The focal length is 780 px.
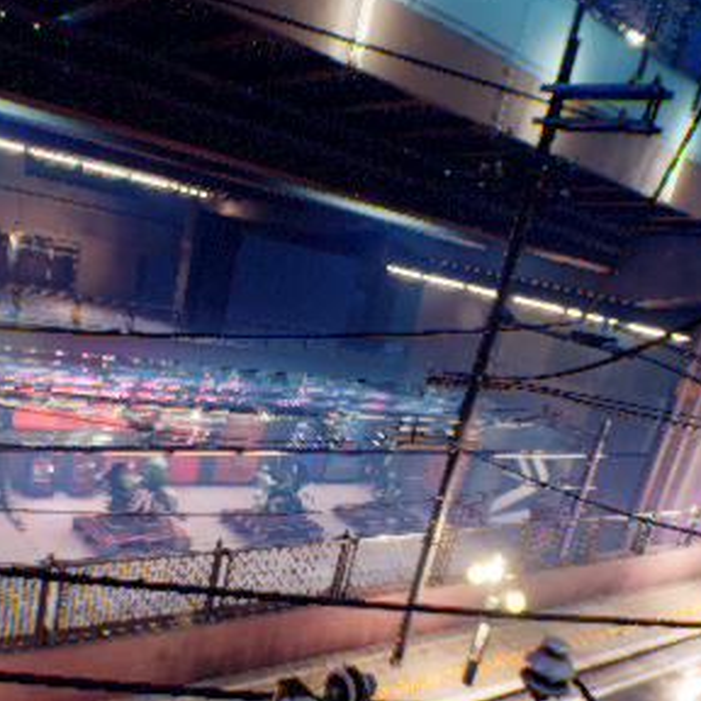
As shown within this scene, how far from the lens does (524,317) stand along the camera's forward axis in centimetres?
4067

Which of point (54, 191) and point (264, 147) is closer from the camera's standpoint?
point (264, 147)

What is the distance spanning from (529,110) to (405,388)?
25137 mm

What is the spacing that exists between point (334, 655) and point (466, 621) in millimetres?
3602

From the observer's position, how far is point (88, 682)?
262 centimetres

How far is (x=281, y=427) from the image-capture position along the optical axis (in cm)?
4110

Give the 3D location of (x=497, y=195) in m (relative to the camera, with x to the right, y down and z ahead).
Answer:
(3.73, -3.77, 21.45)

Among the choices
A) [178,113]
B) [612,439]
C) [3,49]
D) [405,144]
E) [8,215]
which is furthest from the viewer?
[8,215]

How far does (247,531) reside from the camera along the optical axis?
33732mm

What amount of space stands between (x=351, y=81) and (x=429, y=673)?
10.8 meters

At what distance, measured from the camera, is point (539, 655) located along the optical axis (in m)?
2.12

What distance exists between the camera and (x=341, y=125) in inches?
682

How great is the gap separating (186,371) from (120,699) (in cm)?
2250

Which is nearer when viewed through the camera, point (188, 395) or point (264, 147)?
point (264, 147)

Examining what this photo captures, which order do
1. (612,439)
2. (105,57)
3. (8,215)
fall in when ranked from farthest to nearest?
(8,215)
(612,439)
(105,57)

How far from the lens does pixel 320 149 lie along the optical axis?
1702cm

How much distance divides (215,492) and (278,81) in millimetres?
26537

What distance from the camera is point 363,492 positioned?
4402cm

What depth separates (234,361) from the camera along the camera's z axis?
38.3 m

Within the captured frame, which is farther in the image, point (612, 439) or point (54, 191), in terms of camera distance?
point (54, 191)

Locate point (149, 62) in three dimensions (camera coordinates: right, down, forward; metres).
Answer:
(-3.50, -4.79, 14.29)

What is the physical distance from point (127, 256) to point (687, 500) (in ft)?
139

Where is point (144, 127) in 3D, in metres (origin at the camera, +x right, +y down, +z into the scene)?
(-3.77, -3.88, 14.84)
